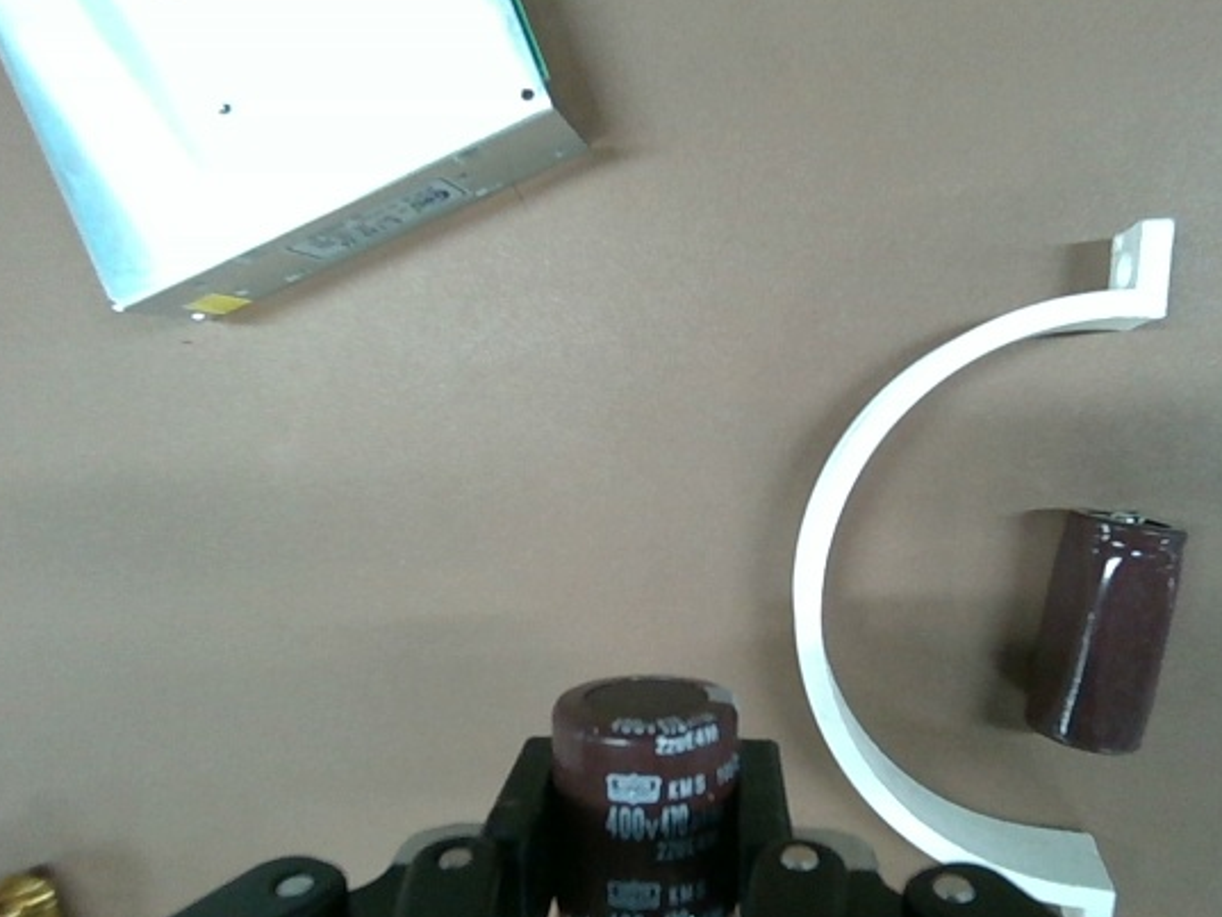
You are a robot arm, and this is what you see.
Query: Estimate the actual length of the dark brown capacitor @ (1118, 558). Tell me briefly.
Result: I make the dark brown capacitor @ (1118, 558) about 0.06 metres.
Query: What is the distance between the camera and the white bracket? Tell me briefly.
Result: It's about 0.25 metres away.
Query: The silver metal box is how far from the camera? Tell me briefly.
Result: 0.22 metres from the camera.
